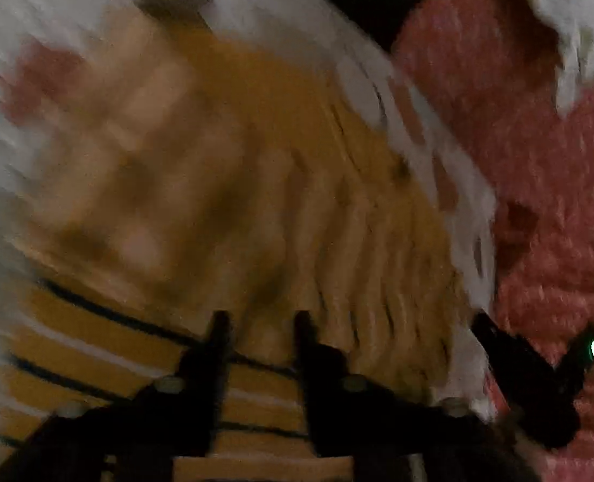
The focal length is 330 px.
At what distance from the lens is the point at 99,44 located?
6.25 inches

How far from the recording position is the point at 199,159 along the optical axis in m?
0.180

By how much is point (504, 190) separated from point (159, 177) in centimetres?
71.6

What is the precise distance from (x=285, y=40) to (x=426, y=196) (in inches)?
9.10

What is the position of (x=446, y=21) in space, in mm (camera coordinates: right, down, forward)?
(217, -301, 356)

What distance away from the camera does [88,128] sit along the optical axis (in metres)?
0.149

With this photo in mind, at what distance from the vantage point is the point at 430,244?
1.191 feet

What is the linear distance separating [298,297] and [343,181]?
0.103m

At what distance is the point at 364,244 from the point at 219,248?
5.39 inches

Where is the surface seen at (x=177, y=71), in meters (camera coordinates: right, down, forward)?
(-0.072, -0.105, 0.176)

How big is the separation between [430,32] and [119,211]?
1.514 ft

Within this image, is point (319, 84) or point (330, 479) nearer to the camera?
point (330, 479)

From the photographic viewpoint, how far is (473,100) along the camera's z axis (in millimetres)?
464

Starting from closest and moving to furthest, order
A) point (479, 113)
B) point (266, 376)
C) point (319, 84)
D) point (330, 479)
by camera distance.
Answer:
1. point (266, 376)
2. point (330, 479)
3. point (319, 84)
4. point (479, 113)

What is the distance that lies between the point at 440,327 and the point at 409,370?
0.261 feet

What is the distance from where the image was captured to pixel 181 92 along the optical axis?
6.93 inches

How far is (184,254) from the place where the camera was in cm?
17.1

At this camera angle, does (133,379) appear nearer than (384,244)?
Yes

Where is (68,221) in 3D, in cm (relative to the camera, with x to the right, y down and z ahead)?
(-11.5, -1.0, 13.9)

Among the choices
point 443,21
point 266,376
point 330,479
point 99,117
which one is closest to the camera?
point 99,117

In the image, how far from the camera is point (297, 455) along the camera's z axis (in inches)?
7.99

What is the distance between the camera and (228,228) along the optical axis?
19.2 centimetres
